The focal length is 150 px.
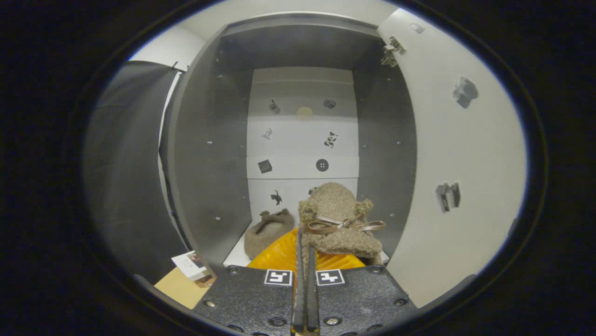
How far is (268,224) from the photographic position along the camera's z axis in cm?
34.6

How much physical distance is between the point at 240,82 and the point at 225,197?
344 millimetres

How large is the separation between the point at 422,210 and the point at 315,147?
0.341 meters

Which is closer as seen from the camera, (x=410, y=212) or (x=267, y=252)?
(x=267, y=252)

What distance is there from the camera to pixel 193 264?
14.50 inches

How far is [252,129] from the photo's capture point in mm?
425

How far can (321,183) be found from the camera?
45.2 centimetres

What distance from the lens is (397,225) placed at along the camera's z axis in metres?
0.227

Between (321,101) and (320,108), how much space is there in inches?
1.10

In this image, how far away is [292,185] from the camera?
1.480ft

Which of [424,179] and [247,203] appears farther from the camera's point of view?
[247,203]

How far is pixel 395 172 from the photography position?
0.250m

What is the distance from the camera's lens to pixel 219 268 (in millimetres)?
204

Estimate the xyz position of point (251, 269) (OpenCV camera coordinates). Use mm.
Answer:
(-29, 62, 68)

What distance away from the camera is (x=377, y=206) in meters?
0.320

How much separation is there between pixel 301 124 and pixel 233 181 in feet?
0.864

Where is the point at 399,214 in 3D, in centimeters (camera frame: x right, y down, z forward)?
(17.4, 8.3, 22.4)

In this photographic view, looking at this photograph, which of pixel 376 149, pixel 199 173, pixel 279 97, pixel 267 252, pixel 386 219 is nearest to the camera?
pixel 267 252

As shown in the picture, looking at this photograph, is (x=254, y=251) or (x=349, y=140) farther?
(x=349, y=140)

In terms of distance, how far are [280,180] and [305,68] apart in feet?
1.460

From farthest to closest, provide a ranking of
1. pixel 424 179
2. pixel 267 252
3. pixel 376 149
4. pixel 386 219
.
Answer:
pixel 376 149
pixel 386 219
pixel 424 179
pixel 267 252

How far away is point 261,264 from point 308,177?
0.373 meters

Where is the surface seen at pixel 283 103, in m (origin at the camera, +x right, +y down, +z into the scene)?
(-0.059, -0.247, 0.421)
